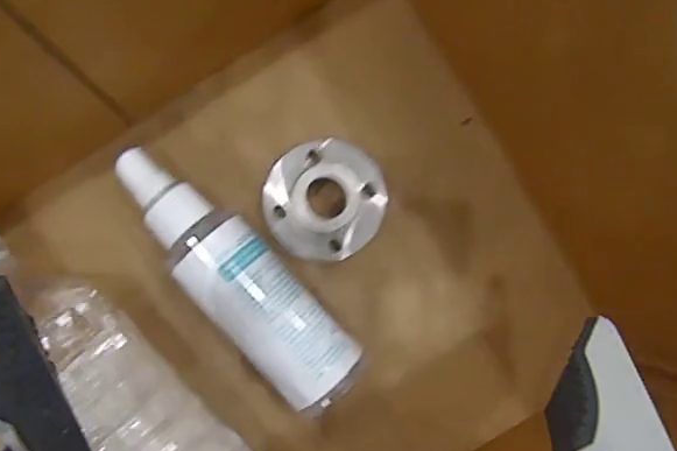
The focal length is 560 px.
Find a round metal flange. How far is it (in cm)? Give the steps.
Location: (324, 197)
Endpoints: (262, 199), (388, 199)
Span in the image = 388 - 262 = 126 px
True span ≈ 6.0 cm
Distance = focal length × true span / span in the image = 560 × 6.0 / 126 = 26.7 cm
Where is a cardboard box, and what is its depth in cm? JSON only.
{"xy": [635, 72], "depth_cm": 16.6}
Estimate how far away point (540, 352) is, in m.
0.277
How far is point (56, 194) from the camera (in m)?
0.264
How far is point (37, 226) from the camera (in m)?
0.264
